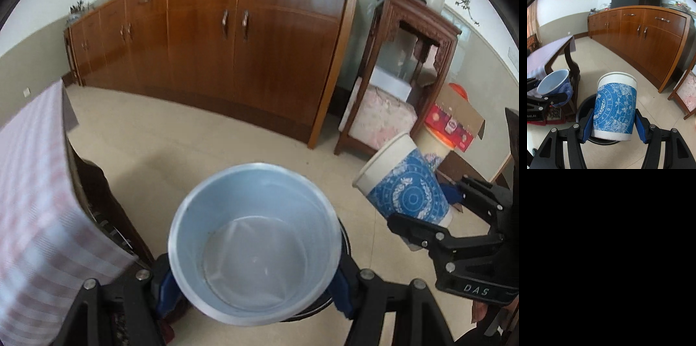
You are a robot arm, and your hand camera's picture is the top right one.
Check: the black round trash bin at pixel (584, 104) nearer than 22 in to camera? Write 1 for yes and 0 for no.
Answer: 1
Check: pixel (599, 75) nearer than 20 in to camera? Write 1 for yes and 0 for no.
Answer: 0
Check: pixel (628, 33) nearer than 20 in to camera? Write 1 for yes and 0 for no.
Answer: 0
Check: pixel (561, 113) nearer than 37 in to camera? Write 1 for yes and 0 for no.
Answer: 1
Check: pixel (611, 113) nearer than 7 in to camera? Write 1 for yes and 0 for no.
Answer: 1
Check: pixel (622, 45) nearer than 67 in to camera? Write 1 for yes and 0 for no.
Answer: 1
